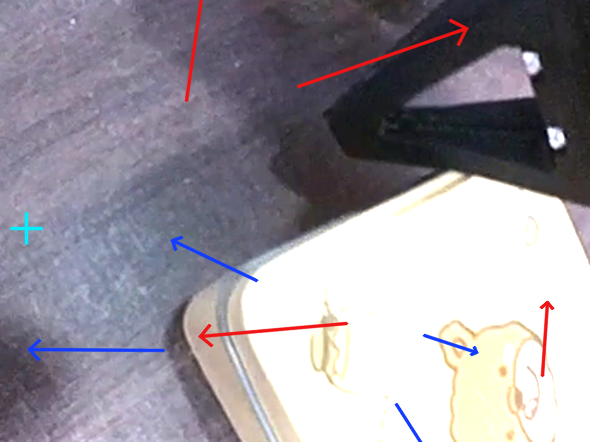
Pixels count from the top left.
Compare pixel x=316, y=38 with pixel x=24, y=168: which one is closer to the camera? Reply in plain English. Pixel x=24, y=168 sits closer.
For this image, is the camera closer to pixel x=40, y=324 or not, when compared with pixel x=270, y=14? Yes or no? yes
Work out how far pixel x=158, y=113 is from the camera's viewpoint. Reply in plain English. About 7.1 in from the camera.
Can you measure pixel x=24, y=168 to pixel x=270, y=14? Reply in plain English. Estimated: 4.1 in.
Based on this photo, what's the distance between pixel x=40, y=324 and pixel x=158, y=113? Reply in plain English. Roughly 2.9 in.
